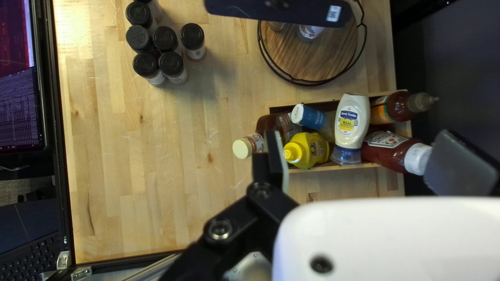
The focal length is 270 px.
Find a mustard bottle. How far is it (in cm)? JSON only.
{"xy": [306, 151], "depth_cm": 52.3}
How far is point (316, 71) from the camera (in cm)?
61.7
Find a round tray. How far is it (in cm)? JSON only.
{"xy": [308, 63], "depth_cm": 61.6}
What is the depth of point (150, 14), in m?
0.499
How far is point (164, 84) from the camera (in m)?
0.608
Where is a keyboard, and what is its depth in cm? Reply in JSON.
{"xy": [28, 261], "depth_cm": 74.5}
